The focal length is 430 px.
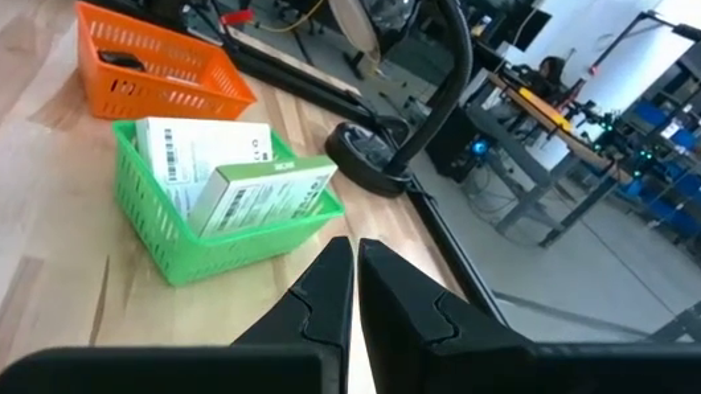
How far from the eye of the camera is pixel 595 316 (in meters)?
2.93

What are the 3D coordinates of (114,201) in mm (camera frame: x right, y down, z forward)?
(-170, 3, 298)

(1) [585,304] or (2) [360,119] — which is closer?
(2) [360,119]

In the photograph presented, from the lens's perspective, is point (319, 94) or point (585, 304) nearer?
point (319, 94)

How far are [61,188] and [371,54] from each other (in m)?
0.35

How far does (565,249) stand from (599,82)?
1415 mm

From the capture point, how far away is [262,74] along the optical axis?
633 mm

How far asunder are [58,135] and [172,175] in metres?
0.11

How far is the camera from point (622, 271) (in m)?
3.87

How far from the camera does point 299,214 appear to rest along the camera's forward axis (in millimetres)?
348

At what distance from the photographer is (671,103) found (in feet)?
12.32

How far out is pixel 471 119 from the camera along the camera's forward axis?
3.42 metres

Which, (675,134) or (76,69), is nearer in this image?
(76,69)

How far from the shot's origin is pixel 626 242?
13.428 feet

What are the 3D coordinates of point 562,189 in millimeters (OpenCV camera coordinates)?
(1699, -61, 3555)

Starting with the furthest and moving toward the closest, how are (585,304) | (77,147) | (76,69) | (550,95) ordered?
(550,95) > (585,304) > (76,69) > (77,147)

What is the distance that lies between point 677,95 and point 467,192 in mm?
1988

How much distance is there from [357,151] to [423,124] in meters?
0.09

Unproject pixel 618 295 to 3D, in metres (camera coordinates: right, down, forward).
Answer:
(2.083, 0.767, 3.487)

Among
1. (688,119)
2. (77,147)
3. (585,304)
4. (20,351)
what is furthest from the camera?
(688,119)

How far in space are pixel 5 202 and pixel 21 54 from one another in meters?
0.19

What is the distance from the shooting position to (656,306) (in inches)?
144.59

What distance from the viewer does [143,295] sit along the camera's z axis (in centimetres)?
25.6
